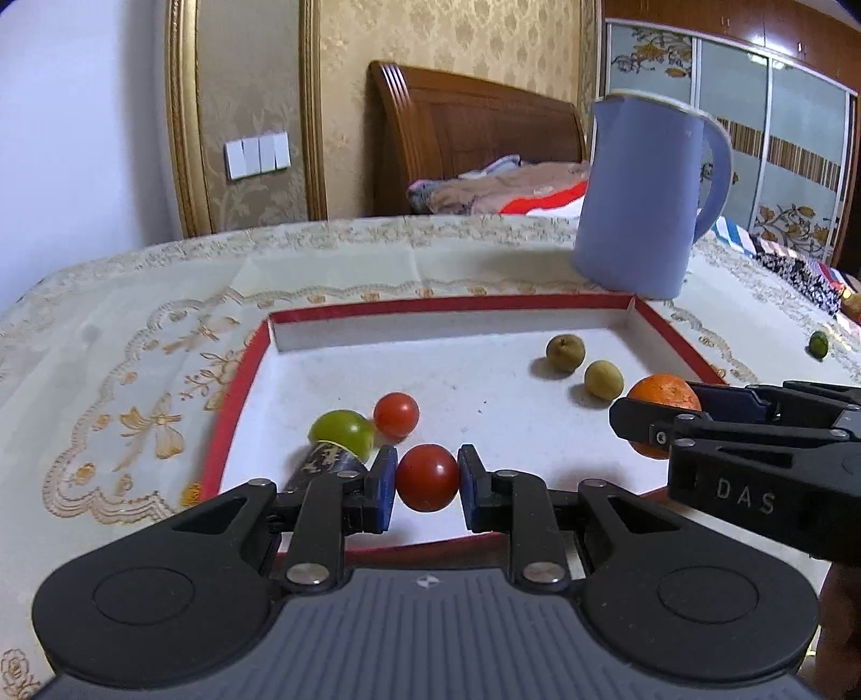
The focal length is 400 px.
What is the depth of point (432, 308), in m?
0.311
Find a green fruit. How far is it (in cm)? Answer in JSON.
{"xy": [605, 382], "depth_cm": 25.4}
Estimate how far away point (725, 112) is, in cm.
209.9
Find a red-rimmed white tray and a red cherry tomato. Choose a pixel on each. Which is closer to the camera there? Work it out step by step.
Red-rimmed white tray: pixel (467, 358), depth ~ 30.2 cm
Red cherry tomato: pixel (429, 477), depth ~ 12.7 cm
Comparison: 12.7 < 30.2
Closer to the camera: red cherry tomato
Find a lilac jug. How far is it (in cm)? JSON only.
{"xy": [641, 224], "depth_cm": 38.2}
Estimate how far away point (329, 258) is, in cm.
47.3
